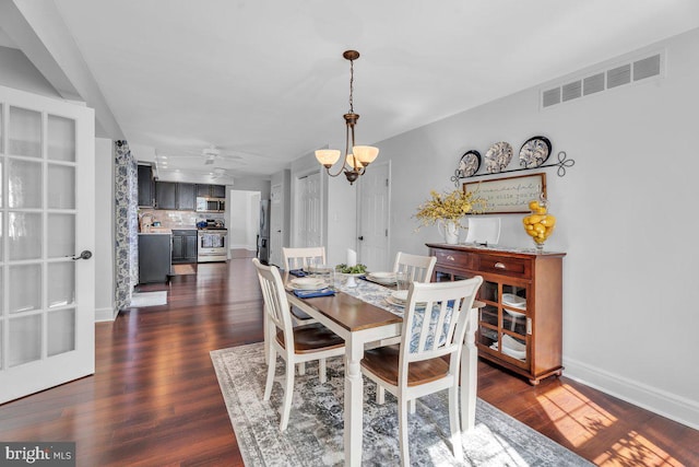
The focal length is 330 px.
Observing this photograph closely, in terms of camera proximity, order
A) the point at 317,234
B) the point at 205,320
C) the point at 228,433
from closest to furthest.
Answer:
the point at 228,433 → the point at 205,320 → the point at 317,234

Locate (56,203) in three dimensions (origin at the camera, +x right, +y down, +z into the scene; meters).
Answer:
(-2.13, -0.21, 2.40)

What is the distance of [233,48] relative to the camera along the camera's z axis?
2387 mm

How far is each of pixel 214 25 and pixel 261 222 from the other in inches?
289

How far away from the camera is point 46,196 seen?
7.58 feet

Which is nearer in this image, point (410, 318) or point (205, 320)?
point (410, 318)

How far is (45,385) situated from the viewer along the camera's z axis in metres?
2.32

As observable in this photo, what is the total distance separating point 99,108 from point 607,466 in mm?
4594

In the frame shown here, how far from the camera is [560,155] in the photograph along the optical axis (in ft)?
8.93

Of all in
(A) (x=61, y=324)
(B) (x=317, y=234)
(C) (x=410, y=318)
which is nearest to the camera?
(C) (x=410, y=318)

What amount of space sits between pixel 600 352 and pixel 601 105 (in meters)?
1.85

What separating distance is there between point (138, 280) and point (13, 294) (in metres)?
4.16

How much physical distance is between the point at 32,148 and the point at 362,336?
2.56 meters

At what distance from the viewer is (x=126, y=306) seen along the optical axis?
4441mm

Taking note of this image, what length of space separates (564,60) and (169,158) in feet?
21.7

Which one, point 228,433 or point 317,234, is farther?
point 317,234

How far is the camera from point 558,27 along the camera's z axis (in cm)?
207

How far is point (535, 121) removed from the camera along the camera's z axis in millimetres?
2900

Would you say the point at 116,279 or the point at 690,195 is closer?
the point at 690,195

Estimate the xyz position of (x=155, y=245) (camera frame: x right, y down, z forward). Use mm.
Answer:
(-3624, 225, 6195)

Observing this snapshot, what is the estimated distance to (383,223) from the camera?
482 cm

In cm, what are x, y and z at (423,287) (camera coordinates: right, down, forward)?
(32, 23, 144)

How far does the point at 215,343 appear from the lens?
10.5ft
